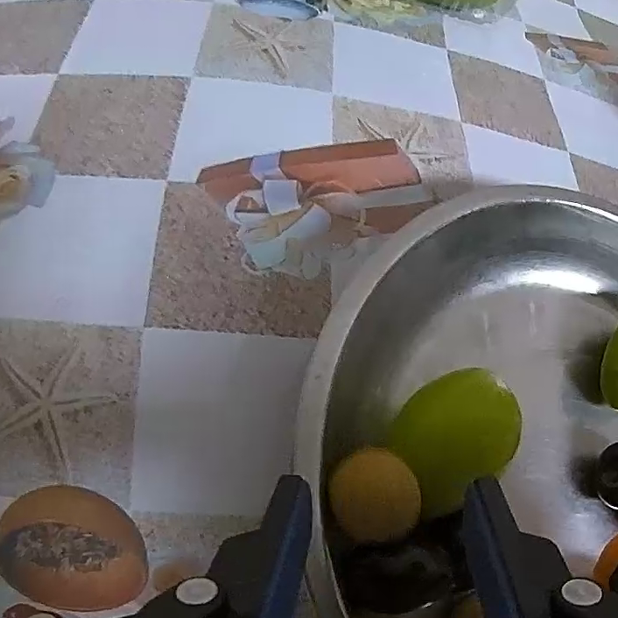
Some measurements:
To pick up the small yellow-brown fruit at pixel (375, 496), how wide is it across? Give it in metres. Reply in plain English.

Around 0.024 m across.

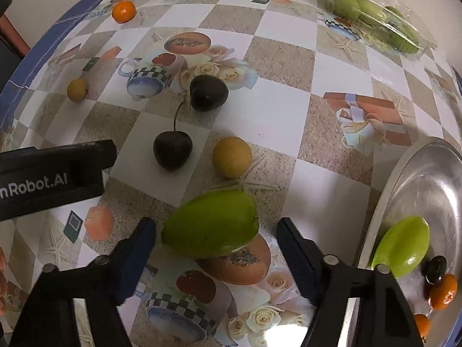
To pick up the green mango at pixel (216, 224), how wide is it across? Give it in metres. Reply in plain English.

Around 0.035 m across.

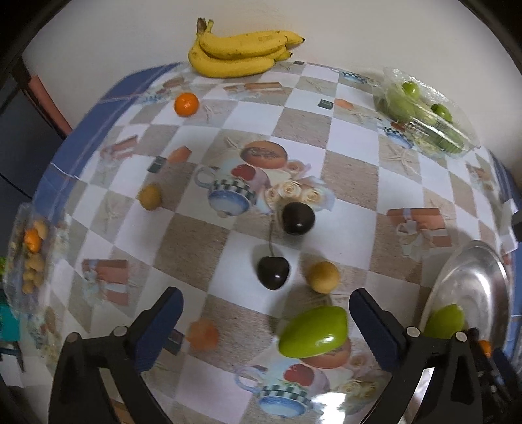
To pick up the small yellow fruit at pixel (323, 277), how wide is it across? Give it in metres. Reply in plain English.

Around 0.025 m across.

